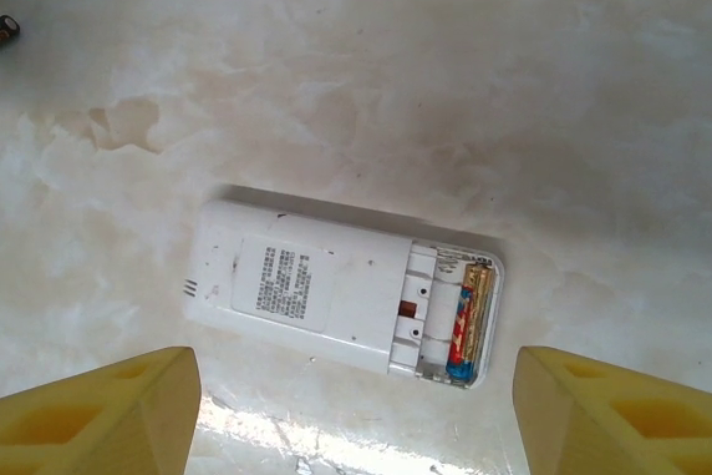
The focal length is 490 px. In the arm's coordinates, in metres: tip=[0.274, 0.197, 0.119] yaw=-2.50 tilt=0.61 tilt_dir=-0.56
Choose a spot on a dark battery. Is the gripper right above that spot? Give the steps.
Dark battery: at (3, 28)
Going straight down, the gripper lands at: (416, 306)
Offset right in the image ≈ -0.211 m
Offset up in the image ≈ 0.134 m
Image right, in the arm's axes = (cos(yaw), sin(yaw)) = (cos(-2.50), sin(-2.50)) = (-0.801, -0.598)
Image up, in the arm's axes = (-sin(yaw), cos(yaw)) = (0.598, -0.801)
Move = offset right × image right + offset up × image up = -0.211 × (-0.801, -0.598) + 0.134 × (0.598, -0.801) = (0.249, 0.019) m
Goal = tip + move = (0.274, 0.197) + (0.249, 0.019) = (0.523, 0.216) m
Distance to move = √(0.249² + 0.019²) = 0.250 m
Lined up (within 0.02 m)? 0.250 ≥ 0.02, so no
